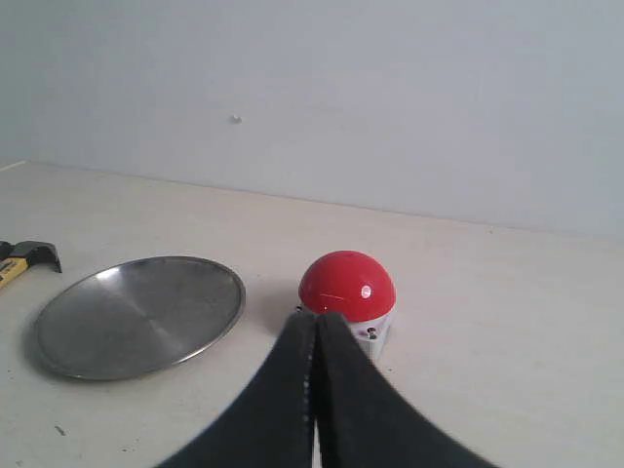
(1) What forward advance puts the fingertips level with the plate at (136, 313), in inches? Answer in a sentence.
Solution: The fingertips would draw even with the plate at (136, 313) after a forward move of 13.3 in.
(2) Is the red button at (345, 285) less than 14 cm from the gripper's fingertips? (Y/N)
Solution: N.
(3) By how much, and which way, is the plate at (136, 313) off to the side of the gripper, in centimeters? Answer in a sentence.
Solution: Lining my fingers up with the plate at (136, 313) takes a sideways move of 17.9 cm to the left.
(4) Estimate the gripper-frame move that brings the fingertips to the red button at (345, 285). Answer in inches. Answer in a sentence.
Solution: Measured from the fingertips in the gripper's own frame, the red button at (345, 285) lies 1.3 in to the right, 5.3 in down and 11.0 in forward.
